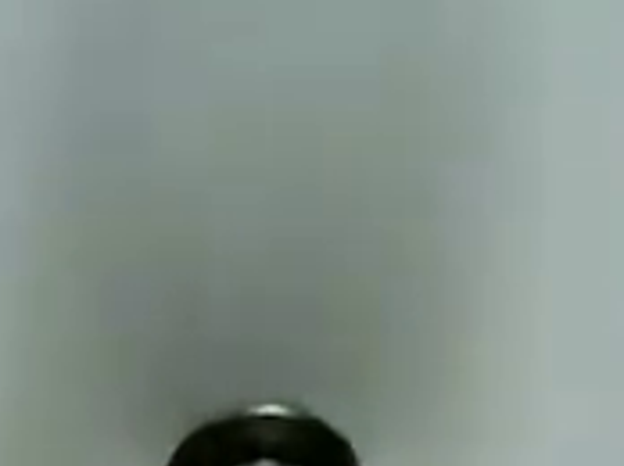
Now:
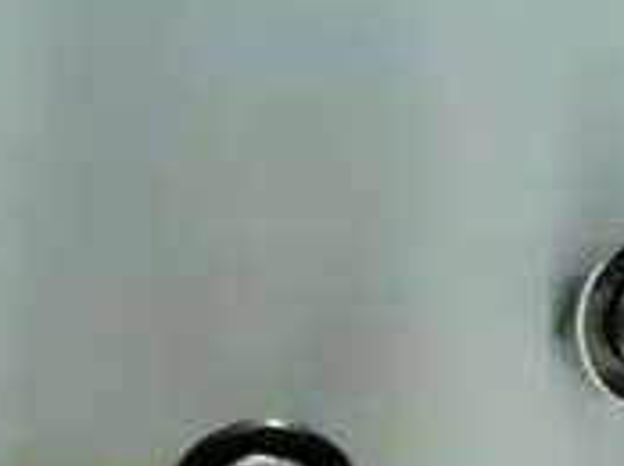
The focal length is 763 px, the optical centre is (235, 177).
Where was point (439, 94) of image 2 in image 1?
[56, 173]
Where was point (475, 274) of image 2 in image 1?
[67, 389]
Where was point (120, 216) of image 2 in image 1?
out of view
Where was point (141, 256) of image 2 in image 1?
out of view
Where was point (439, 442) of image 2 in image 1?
out of view
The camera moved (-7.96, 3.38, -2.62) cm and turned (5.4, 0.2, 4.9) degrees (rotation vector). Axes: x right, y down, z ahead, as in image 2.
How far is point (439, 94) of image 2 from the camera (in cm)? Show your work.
In image 1: (56, 173)
Lens distortion: small
Corrected for the turn = (56, 173) rotated by (-5.4, -0.2, -4.9) degrees = (56, 261)
Shift in x = 56 - 439 = -383 px
Pixels from centre = 56 - 235 = -179 px
Depth = (focal length * move right - pixels from centre * move ahead) / shift = (763 * (-7.96) - (-179) * (-2.62)) / (-383) = (-6073.48 - 468.98) / (-383) = -6542.46 / (-383) = 17.1 cm
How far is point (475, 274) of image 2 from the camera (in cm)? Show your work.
In image 1: (67, 389)
Lens distortion: too large to triangulate
Estimated depth ≈ 15.8 cm
